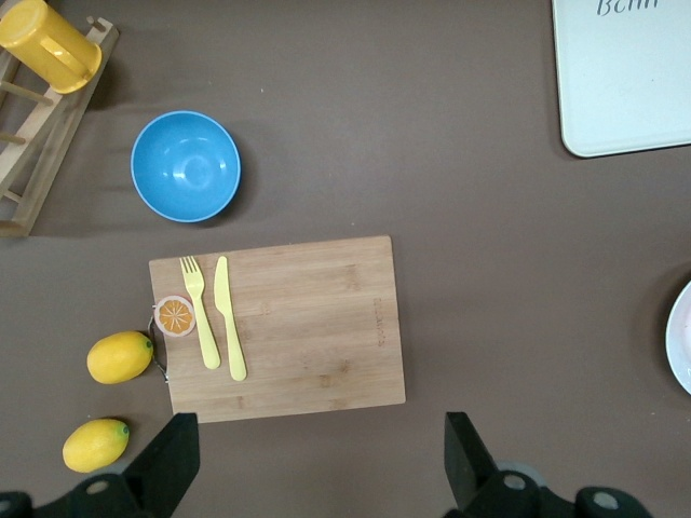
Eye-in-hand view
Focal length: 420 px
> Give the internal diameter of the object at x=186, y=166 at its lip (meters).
0.124 m.
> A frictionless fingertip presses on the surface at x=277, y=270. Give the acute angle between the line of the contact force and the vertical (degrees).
1°.
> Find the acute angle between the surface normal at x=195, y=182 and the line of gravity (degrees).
6°.
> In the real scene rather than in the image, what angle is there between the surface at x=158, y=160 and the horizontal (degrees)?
47°.
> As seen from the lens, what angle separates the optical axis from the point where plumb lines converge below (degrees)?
5°.
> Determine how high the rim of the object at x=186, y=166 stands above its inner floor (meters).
0.040 m.
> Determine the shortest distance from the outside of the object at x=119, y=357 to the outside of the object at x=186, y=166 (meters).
0.159 m.
